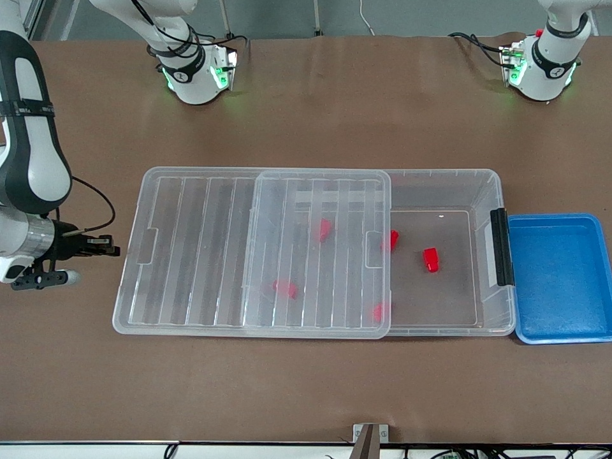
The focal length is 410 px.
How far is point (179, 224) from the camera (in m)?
0.95
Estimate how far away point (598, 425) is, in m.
0.97
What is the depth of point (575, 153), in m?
1.23
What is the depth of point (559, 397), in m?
0.99
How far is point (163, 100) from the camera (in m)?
1.30
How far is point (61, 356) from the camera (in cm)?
103.6
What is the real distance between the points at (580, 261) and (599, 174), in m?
0.28
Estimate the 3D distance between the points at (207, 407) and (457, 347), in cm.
62.9
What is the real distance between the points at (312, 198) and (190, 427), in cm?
61.6
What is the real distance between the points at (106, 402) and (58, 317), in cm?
26.8
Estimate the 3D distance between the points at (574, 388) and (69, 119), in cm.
163.6
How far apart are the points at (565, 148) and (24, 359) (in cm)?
157.4
